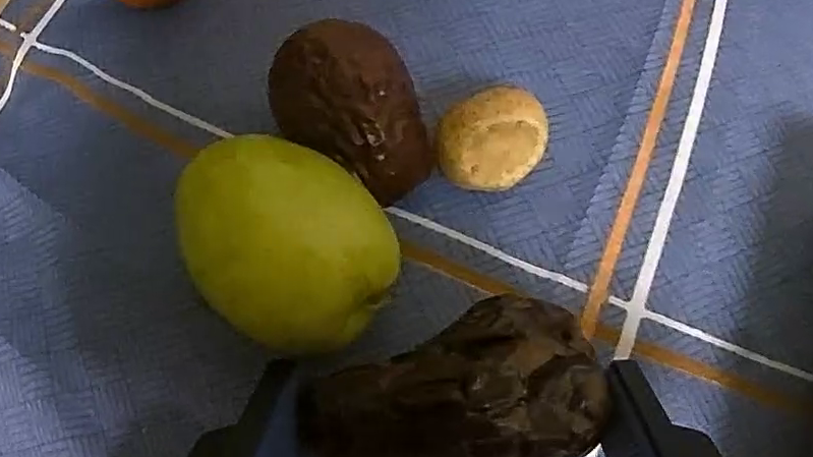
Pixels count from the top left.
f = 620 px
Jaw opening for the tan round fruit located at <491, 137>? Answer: 2.4 centimetres
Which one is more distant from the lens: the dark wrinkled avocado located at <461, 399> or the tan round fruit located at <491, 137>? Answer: the tan round fruit
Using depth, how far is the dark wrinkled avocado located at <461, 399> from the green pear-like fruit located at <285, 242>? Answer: 4.3 centimetres
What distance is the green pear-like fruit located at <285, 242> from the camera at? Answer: 11.0 centimetres
